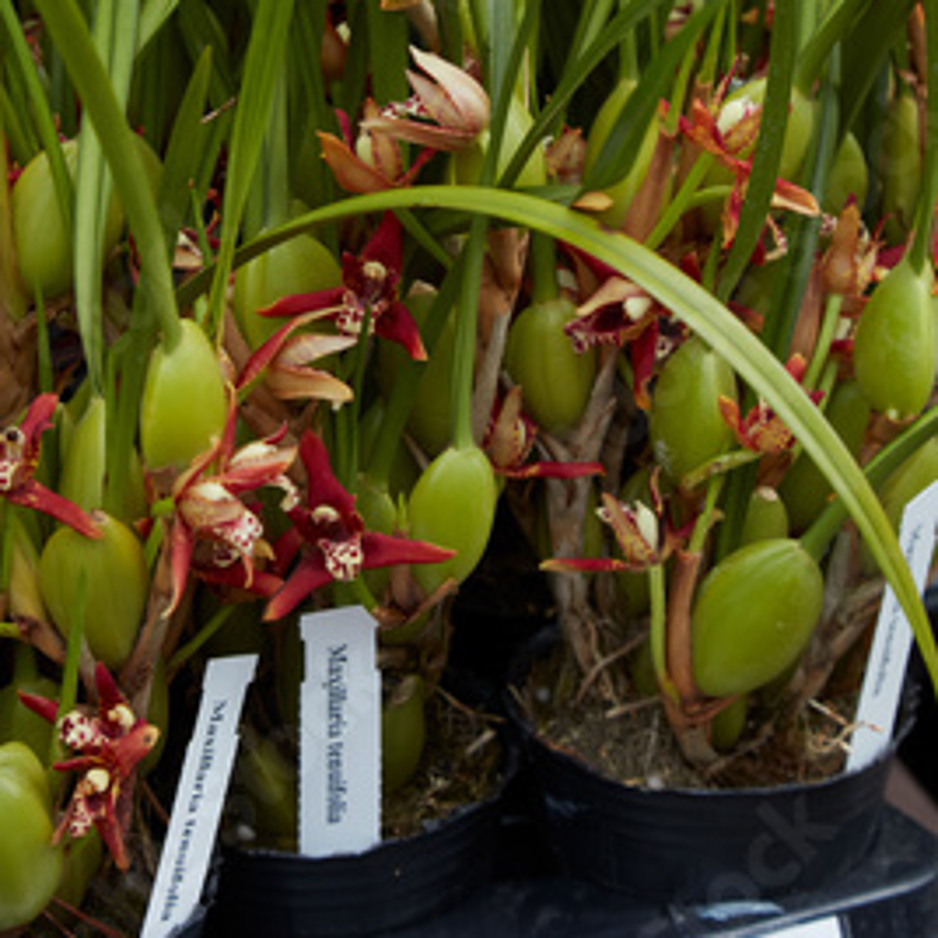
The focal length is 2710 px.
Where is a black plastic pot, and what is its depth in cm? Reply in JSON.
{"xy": [698, 827], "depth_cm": 64.0}
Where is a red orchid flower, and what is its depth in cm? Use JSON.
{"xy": [225, 512], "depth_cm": 53.3}
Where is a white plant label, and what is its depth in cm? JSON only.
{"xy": [197, 799], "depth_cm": 57.9}
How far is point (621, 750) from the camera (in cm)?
65.6
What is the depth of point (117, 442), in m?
0.55
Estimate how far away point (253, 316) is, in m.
0.58
